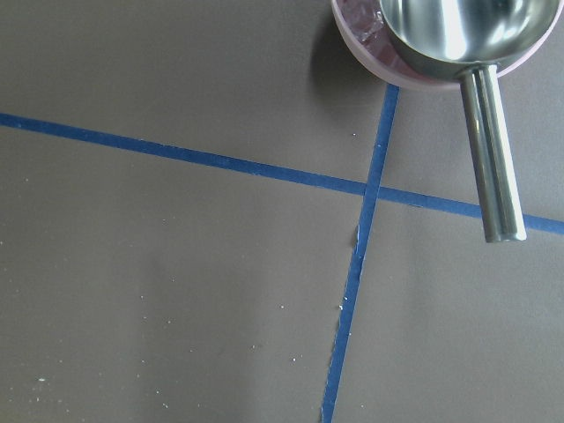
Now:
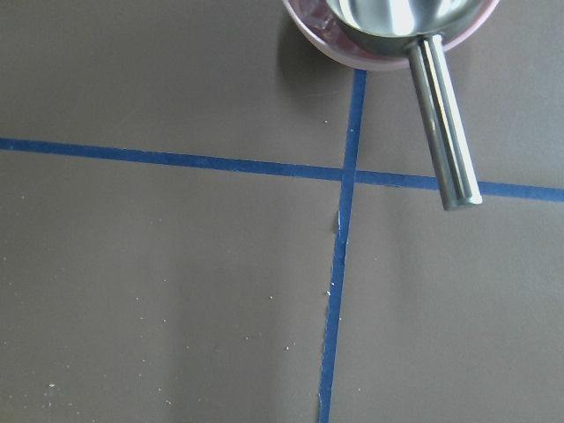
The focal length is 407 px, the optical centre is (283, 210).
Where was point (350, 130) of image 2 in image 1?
[377, 146]
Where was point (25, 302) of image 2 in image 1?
[20, 291]
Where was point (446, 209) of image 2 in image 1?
[488, 241]
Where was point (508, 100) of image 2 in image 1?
[534, 131]
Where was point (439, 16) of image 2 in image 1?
[490, 44]
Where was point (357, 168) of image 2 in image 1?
[381, 184]
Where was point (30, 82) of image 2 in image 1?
[46, 59]
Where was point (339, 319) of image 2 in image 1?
[349, 334]
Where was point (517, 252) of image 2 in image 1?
[529, 282]
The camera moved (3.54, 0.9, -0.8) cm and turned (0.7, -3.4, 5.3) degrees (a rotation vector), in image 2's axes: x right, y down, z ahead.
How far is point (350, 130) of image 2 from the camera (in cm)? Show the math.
Match in image 1: (377, 146)
Lens distortion: small
Corrected for the turn = (377, 146) rotated by (-0.7, 3.4, -5.3) degrees = (396, 141)
Parallax in x = 396 - 350 = 46 px
Pixels from centre = 396 - 283 = 113 px
Depth = (focal length * move right - pixels from centre * move ahead) / parallax = (407 * 3.54 - 113 * (-0.8)) / 46 = (1440.78 - (-90.4)) / 46 = 1531.18 / 46 = 33.3 cm
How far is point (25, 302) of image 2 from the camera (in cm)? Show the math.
Match in image 1: (20, 291)
Lens distortion: small
Corrected for the turn = (20, 291) rotated by (-0.7, 3.4, -5.3) degrees = (61, 315)
Parallax in x = 61 - 25 = 36 px
Pixels from centre = 61 - 283 = -222 px
Depth = (focal length * move right - pixels from centre * move ahead) / parallax = (407 * 3.54 - (-222) * (-0.8)) / 36 = (1440.78 - 177.6) / 36 = 1263.18 / 36 = 35.1 cm
